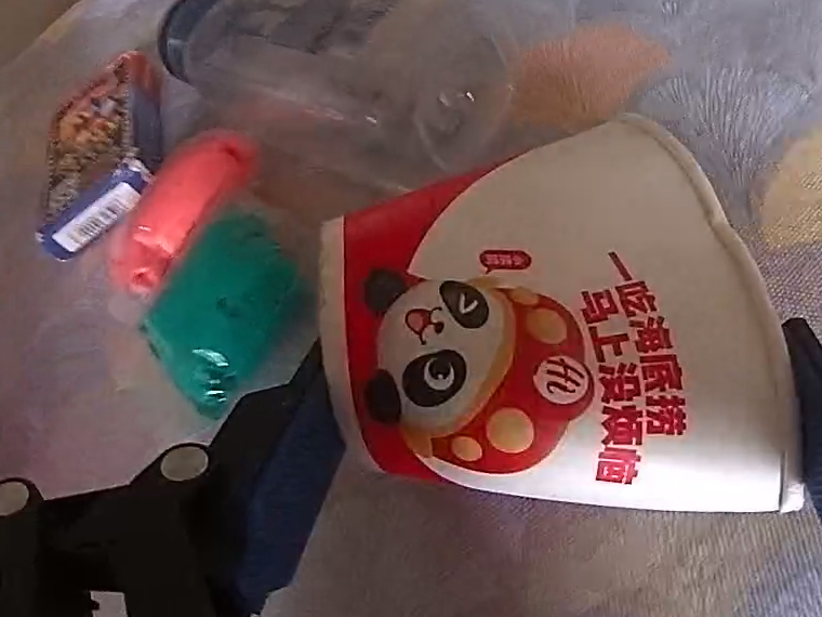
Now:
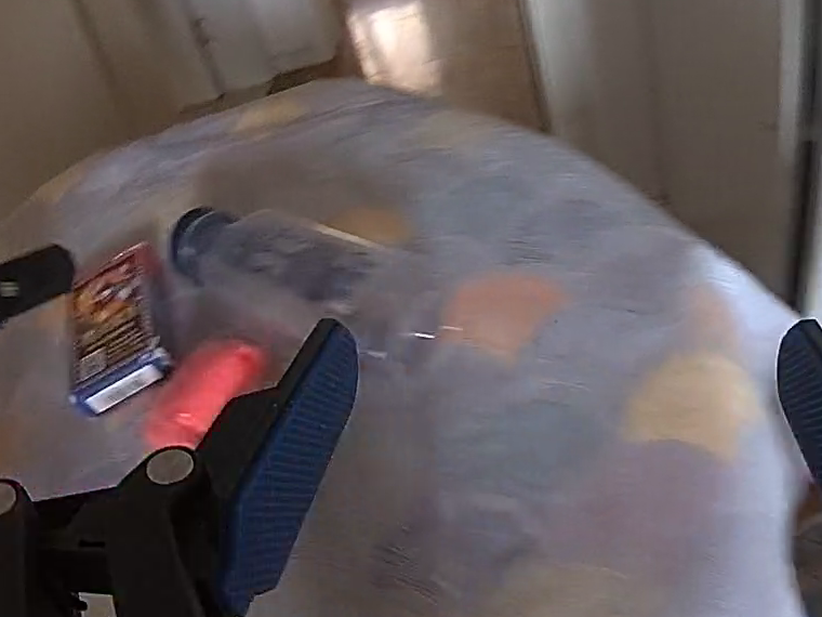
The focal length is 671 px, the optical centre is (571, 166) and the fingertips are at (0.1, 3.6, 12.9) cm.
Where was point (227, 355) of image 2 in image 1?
[207, 151]
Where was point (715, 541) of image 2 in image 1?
out of view
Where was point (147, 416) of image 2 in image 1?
[120, 248]
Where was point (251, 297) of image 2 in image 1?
[244, 77]
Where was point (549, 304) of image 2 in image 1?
[648, 64]
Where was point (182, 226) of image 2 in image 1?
[172, 16]
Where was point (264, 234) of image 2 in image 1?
out of view
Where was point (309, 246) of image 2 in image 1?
out of view
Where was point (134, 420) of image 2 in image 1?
[107, 256]
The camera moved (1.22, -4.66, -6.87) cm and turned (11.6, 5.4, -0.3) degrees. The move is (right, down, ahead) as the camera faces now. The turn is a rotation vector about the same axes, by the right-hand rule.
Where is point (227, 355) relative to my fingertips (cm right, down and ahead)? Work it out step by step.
In image 1: (207, 151)
Lens distortion: too large to triangulate
Depth ≈ 24.7 cm
Right of the camera ≈ -14.5 cm
Down from the camera ≈ 8.0 cm
Offset = (right, down, depth) - fingertips = (-14.5, 8.0, 24.7) - (0.1, 3.6, 12.9) = (-14.6, 4.4, 11.8) cm
Would the fingertips close on that exact spot? no
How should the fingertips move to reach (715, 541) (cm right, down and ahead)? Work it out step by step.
In image 1: out of view, so can't triangulate
Depth ≈ 18.3 cm
Right of the camera ≈ 4.5 cm
Down from the camera ≈ 11.8 cm
Offset = (right, down, depth) - fingertips = (4.5, 11.8, 18.3) - (0.1, 3.6, 12.9) = (4.4, 8.2, 5.4) cm
Would the fingertips close on that exact spot? no
